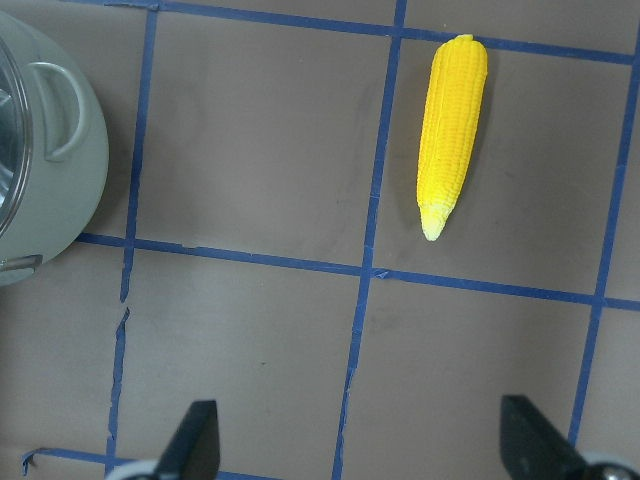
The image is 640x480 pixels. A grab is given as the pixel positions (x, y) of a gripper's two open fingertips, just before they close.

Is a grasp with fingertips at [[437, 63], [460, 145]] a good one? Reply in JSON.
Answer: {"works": false, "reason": "too_narrow"}

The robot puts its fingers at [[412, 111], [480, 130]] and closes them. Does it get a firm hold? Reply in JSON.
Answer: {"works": true}

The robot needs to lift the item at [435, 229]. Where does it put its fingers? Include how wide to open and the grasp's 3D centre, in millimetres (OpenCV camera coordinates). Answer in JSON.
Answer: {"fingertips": [[407, 136], [478, 147]], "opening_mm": 68, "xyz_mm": [116, -95, 442]}

